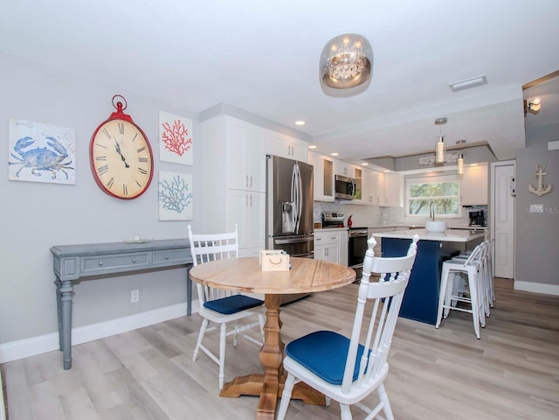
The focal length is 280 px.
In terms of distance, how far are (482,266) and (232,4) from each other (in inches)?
135

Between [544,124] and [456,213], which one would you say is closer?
[544,124]

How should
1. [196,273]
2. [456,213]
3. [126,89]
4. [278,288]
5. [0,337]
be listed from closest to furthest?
[278,288] → [196,273] → [0,337] → [126,89] → [456,213]

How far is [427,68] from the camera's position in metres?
2.30

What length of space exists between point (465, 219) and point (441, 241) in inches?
157

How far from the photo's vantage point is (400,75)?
2.41 metres

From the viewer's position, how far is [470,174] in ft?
18.6

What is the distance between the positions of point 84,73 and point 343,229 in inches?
159

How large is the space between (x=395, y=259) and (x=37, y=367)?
8.57 feet

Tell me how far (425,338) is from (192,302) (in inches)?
96.5

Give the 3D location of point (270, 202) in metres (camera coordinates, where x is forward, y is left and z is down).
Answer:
(3.44, 0.11, -0.09)

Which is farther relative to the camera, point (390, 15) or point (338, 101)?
point (338, 101)

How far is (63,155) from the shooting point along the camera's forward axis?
2365mm

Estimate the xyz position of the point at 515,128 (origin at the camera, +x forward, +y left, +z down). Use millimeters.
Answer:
(3342, -2831, -979)

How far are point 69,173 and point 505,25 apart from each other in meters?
3.42

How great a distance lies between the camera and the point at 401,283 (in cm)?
116

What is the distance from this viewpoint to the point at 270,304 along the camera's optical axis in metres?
1.63

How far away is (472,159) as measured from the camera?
5508mm

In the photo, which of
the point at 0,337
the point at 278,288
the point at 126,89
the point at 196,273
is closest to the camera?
the point at 278,288

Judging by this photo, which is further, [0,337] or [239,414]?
[0,337]

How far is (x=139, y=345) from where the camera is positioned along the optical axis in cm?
241

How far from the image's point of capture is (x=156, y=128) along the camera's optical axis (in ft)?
9.74

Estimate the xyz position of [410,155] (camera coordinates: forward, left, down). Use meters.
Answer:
(6.43, -3.03, -1.26)
